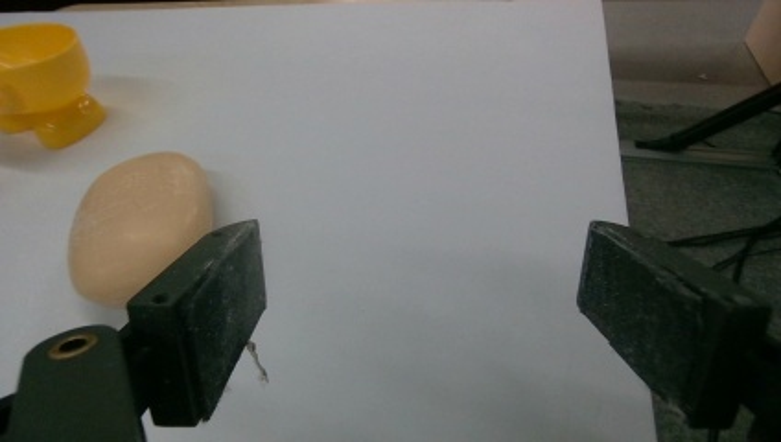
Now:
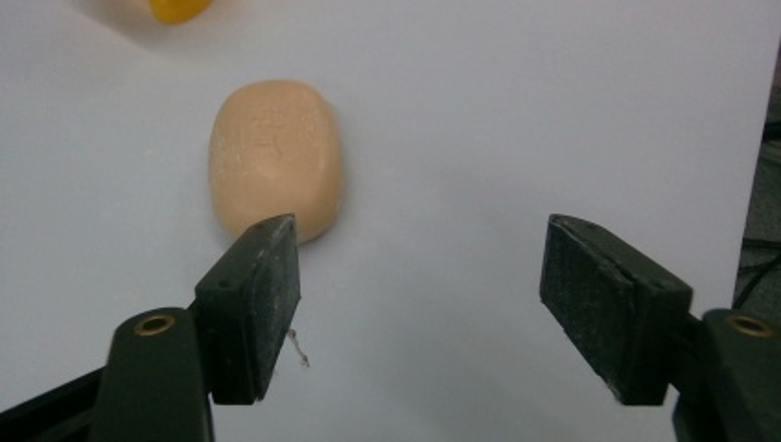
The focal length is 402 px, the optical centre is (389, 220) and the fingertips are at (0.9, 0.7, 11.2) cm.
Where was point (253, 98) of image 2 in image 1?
[117, 172]
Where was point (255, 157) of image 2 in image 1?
[111, 217]
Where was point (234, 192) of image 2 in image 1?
[89, 254]
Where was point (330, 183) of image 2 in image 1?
[197, 223]
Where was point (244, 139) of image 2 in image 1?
[102, 205]
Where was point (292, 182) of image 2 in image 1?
[151, 228]
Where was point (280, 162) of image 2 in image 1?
[138, 215]
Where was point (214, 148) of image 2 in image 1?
[73, 223]
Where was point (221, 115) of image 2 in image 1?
[86, 195]
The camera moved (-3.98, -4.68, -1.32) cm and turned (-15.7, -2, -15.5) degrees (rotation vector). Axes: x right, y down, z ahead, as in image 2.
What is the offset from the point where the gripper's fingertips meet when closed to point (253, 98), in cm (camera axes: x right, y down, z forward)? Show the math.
Match in image 1: (117, 172)
Lens distortion: small
With the camera's turn undone = (117, 172) rotated by (15.7, 2, 15.5) degrees = (151, -20)
Disparity in y = -20 - 98 = -118 px
Pixels from centre = -20 - 220 = -240 px
Depth = (focal length × move down - pixels from centre × move ahead) / disparity = (402 × (-4.68) - (-240) × (-1.32)) / (-118) = (-1881.36 - 316.8) / (-118) = -2198.16 / (-118) = 18.6 cm
Right of the camera = (x - centre x) × depth / focal length = (253 - 389) × 18.6 / 402 = -6.3 cm
Down from the camera = (y - centre y) × depth / focal length = (98 - 220) × 18.6 / 402 = -5.6 cm
From the fingertips = (right, down, depth) - fingertips = (-6.3, -5.6, 18.6) - (0.9, 0.7, 11.2) = (-7.2, -6.3, 7.4) cm
Would the fingertips close on that exact spot? no
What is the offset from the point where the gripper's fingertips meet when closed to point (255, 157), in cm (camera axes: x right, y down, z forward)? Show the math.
Match in image 1: (111, 217)
Lens distortion: small
With the camera's turn undone = (111, 217) rotated by (15.7, 2, 15.5) degrees = (140, 29)
Disparity in y = 29 - 157 = -128 px
Pixels from centre = 29 - 220 = -191 px
Depth = (focal length × move down - pixels from centre × move ahead) / disparity = (402 × (-4.68) - (-191) × (-1.32)) / (-128) = (-1881.36 - 252.12) / (-128) = -2133.48 / (-128) = 16.7 cm
Right of the camera = (x - centre x) × depth / focal length = (255 - 389) × 16.7 / 402 = -5.6 cm
Down from the camera = (y - centre y) × depth / focal length = (157 - 220) × 16.7 / 402 = -2.6 cm
From the fingertips = (right, down, depth) - fingertips = (-5.6, -2.6, 16.7) - (0.9, 0.7, 11.2) = (-6.5, -3.3, 5.5) cm
Would the fingertips close on that exact spot? no
